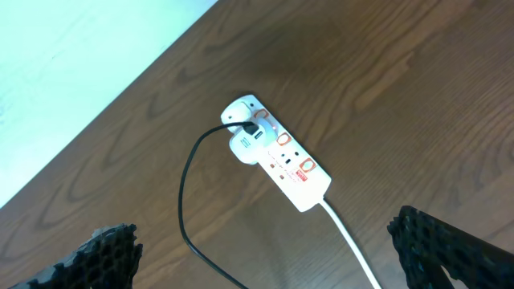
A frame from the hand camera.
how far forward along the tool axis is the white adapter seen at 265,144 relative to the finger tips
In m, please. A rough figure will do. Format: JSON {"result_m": 0.27}
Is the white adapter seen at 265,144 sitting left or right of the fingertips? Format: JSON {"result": "right"}
